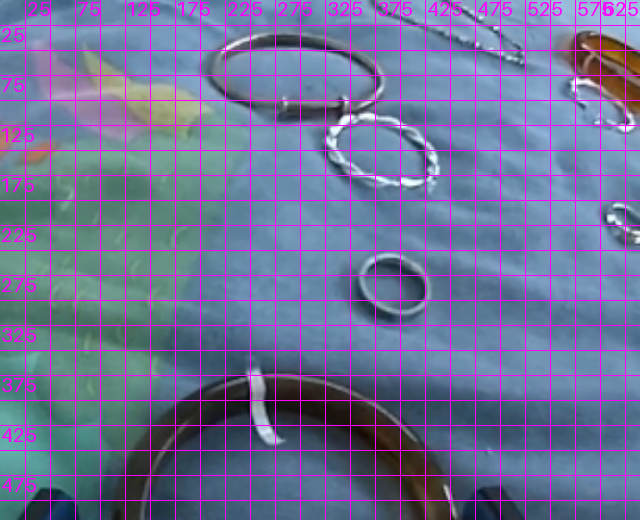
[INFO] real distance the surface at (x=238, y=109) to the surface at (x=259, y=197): 48 mm
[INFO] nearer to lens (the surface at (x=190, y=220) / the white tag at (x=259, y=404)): the white tag at (x=259, y=404)
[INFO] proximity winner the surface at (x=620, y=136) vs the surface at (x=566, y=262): the surface at (x=566, y=262)
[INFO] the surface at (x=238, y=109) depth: 202 mm
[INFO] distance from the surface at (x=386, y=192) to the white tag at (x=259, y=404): 87 mm
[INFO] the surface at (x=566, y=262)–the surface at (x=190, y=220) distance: 120 mm
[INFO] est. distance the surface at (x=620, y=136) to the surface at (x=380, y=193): 144 mm
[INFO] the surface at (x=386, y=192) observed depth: 185 mm
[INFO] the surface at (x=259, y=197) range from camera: 172 mm
